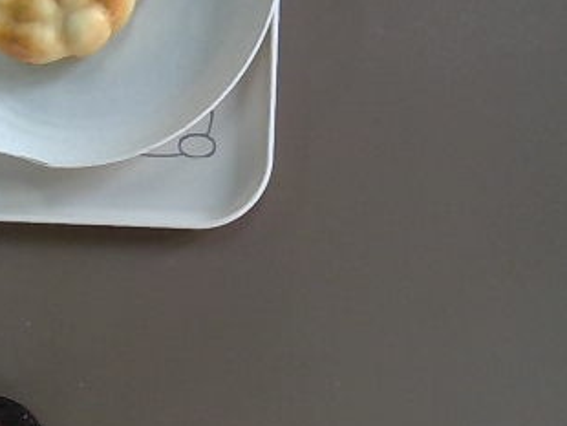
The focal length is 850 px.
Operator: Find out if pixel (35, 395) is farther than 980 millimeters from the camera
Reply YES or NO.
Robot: NO
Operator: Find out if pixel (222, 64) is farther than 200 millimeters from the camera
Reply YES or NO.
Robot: YES
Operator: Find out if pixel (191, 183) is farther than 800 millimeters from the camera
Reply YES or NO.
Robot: NO
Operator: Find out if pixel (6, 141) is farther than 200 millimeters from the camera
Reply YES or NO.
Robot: YES
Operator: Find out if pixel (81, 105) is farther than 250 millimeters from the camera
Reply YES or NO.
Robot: YES
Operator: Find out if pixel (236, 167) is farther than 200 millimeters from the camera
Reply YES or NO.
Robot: YES
